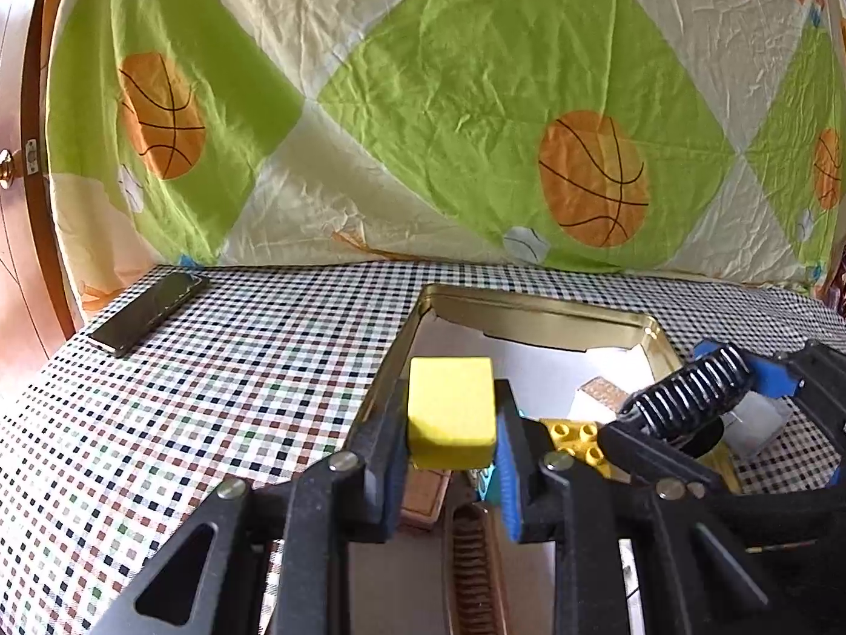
**Question:** Suppose someone exchanges the positions of the yellow block at column 451, row 411 and the black phone at column 150, row 311; where would the black phone at column 150, row 311 sit relative to the yellow block at column 451, row 411 in the photo, left or right?
(A) right
(B) left
**Answer:** A

**Question:** Of the yellow block at column 451, row 411 and the black phone at column 150, row 311, is the black phone at column 150, row 311 the one that isn't nearer the camera?
(A) yes
(B) no
**Answer:** A

**Question:** With equal real widths, which would appear narrower in the image: the yellow block at column 451, row 411 or the black phone at column 150, row 311?
(A) the black phone
(B) the yellow block
**Answer:** A

**Question:** Would a gripper nudging the black phone at column 150, row 311 straight to the image's closest side edge push it right or left?
(A) right
(B) left
**Answer:** B

**Question:** Would a line sliding down from the top of the photo reach the yellow block at column 451, row 411 before the black phone at column 150, row 311?
(A) no
(B) yes
**Answer:** A

